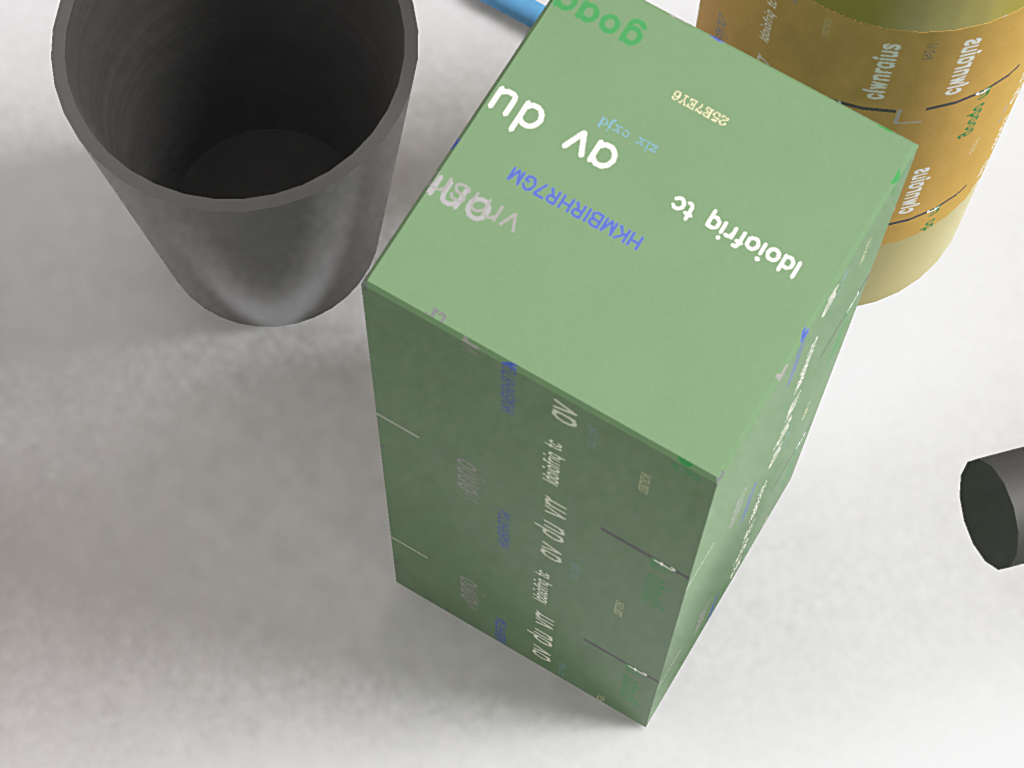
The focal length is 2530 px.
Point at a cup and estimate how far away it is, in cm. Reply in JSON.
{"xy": [245, 137], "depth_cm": 65.0}
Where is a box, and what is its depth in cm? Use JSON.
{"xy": [616, 336], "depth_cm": 42.8}
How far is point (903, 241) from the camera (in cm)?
60.5
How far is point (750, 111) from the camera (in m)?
0.443
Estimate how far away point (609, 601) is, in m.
0.522
